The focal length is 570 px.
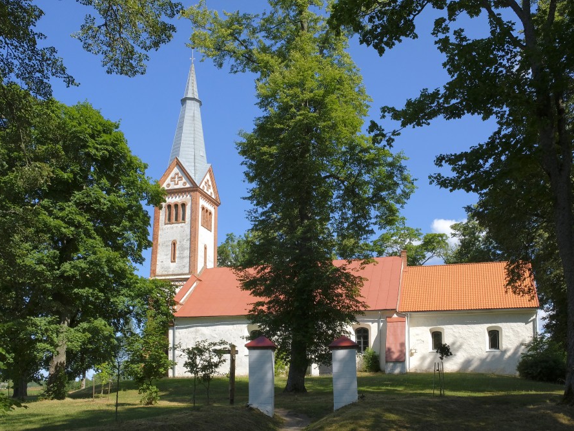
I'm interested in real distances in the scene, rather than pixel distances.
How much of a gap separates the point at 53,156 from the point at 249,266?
7562 mm

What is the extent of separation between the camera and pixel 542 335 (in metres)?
22.8

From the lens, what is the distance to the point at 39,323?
18063 mm

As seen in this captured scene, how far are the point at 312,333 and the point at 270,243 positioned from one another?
3.21 m

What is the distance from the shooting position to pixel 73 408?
15945mm

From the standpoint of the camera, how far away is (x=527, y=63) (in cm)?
1185

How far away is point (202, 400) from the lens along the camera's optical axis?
17427mm

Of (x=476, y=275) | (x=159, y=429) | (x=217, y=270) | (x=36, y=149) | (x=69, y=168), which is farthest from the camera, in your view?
(x=217, y=270)

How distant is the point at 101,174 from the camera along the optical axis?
21628mm

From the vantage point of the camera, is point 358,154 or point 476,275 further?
point 476,275

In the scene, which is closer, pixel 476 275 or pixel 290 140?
pixel 290 140

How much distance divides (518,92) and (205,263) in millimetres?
34953

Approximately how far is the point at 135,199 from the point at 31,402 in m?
7.94

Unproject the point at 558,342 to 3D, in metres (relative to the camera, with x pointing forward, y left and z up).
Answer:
(18.88, -9.02, -4.21)

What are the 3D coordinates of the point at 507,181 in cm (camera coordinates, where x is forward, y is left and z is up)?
(1433, -556, 85)

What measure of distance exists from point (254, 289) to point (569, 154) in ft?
34.4

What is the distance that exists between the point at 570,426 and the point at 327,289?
360 inches

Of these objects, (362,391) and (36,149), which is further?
(362,391)

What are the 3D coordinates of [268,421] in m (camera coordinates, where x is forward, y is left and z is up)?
(11.69, 0.39, -4.25)

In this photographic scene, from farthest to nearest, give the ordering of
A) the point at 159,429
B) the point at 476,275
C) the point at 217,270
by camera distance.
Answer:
1. the point at 217,270
2. the point at 476,275
3. the point at 159,429

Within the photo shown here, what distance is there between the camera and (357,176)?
18.9m

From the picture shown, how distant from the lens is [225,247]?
52.6 m

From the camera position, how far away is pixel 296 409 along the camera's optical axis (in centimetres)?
1381
